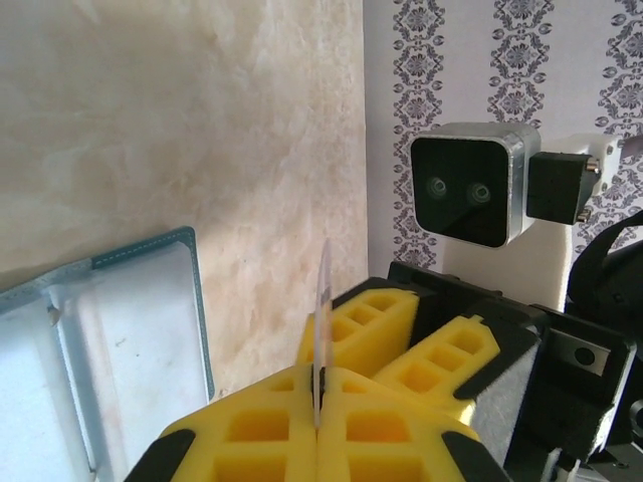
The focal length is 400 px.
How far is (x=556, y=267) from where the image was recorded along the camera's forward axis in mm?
152

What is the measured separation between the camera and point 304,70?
0.358 m

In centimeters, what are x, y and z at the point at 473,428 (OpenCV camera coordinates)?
(4.2, 4.8, 10.3)

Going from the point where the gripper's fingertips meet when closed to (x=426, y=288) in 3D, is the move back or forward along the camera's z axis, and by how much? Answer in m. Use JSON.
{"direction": "forward", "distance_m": 0.071}

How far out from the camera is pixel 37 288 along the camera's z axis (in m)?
0.138

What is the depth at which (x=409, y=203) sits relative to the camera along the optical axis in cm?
62.9

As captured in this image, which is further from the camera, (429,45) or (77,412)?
(429,45)

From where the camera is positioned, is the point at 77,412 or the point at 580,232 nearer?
the point at 77,412

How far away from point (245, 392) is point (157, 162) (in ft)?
0.486

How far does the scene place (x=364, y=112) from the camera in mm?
573

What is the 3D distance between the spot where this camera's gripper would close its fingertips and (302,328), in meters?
0.298

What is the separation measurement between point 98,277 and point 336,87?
1.179ft

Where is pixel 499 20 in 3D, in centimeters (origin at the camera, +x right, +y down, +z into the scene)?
(24.5, -29.7, 51.8)

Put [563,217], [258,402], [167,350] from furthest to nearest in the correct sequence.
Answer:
[167,350], [563,217], [258,402]

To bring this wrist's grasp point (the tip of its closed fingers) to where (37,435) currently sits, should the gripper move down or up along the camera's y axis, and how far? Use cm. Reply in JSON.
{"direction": "down", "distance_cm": 3.2}

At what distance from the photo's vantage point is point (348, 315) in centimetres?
13.9

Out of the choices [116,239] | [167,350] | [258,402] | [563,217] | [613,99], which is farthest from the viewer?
[613,99]

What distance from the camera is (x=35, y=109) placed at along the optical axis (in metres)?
0.135

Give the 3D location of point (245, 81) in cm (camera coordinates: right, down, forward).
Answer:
(-4.6, -10.9, 26.4)

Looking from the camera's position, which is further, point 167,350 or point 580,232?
point 580,232

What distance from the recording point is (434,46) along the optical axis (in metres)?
0.553

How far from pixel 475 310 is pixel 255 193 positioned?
0.188 metres

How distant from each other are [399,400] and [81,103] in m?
0.156

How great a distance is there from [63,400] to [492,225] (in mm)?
170

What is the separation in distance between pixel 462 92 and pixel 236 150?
42.8 centimetres

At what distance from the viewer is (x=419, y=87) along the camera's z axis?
1.887 feet

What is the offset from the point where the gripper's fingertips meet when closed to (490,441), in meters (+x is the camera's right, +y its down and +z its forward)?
(0.050, 0.023, 0.020)
